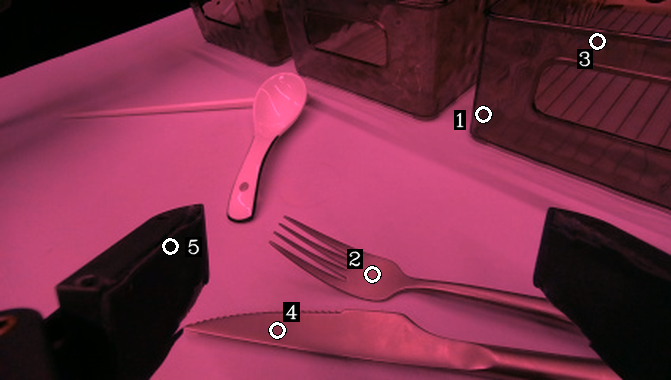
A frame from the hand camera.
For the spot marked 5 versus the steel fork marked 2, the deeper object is the steel fork marked 2.
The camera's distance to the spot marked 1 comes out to 20.3 cm.
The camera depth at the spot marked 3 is 14.5 cm.
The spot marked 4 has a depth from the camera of 14.8 cm.
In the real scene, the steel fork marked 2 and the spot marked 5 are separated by 10.8 cm, point to point.
